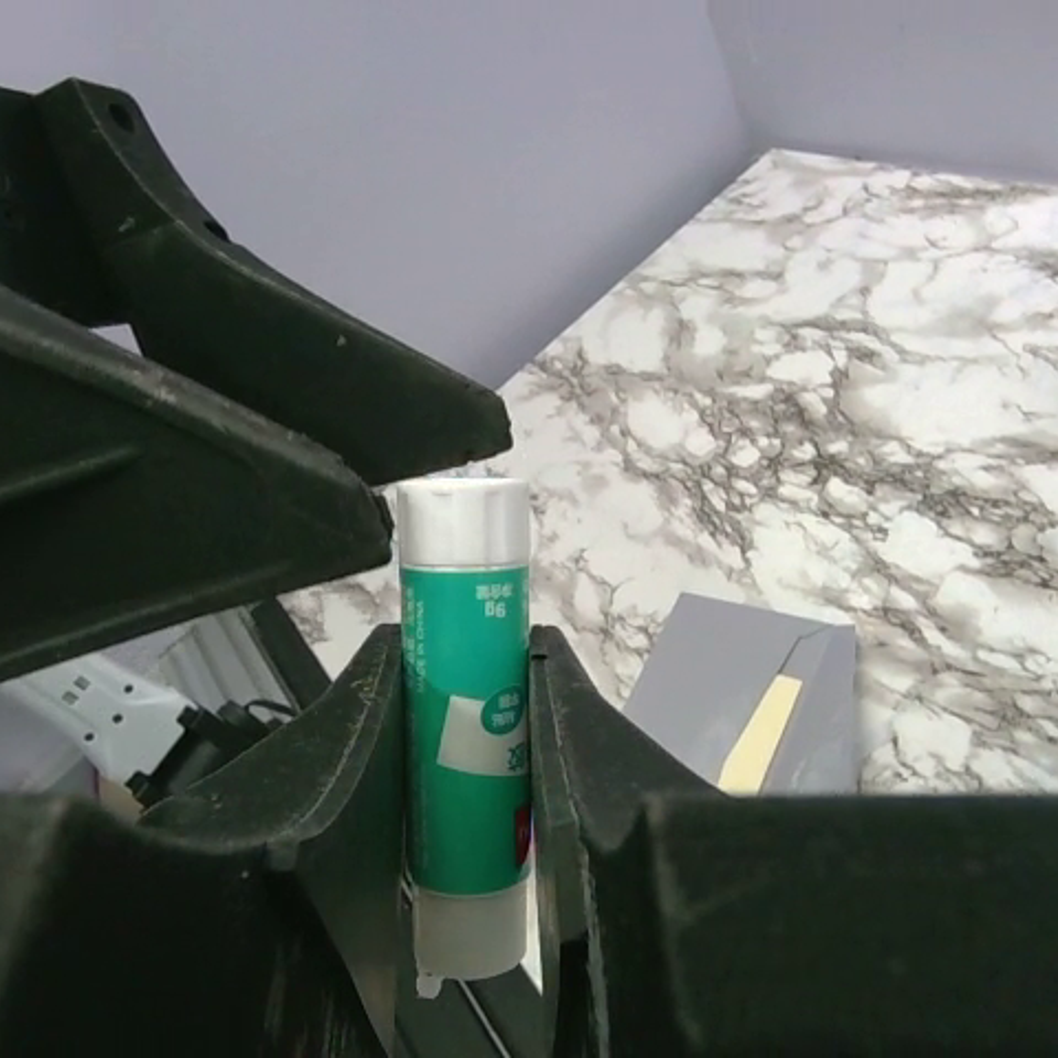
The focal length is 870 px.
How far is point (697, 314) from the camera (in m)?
0.810
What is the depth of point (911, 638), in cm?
51.9
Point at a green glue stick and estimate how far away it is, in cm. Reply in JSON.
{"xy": [466, 527], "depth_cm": 12.0}
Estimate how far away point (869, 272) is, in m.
0.738
